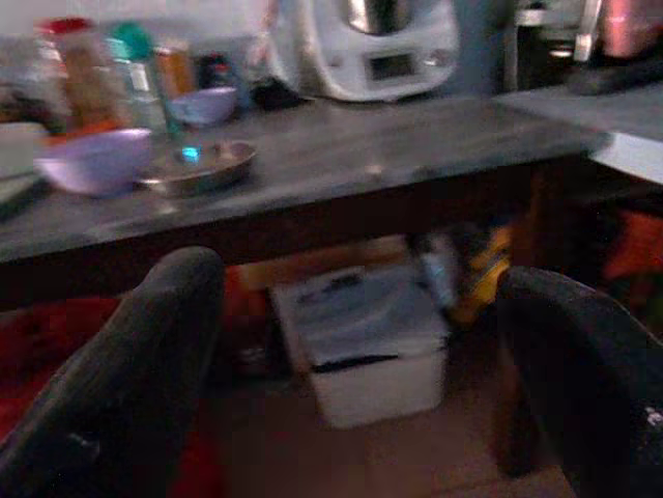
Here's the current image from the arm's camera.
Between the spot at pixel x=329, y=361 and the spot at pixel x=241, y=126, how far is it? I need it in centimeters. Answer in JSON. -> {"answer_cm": 51.4}
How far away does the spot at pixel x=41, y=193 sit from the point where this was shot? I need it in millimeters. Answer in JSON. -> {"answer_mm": 586}
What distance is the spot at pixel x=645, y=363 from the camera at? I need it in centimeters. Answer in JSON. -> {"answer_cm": 6.3}
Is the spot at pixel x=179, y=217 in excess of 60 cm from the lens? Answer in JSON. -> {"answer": false}
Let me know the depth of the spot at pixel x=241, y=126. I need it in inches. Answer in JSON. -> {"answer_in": 32.9}
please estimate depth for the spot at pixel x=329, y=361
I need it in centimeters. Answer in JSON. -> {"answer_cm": 89.1}
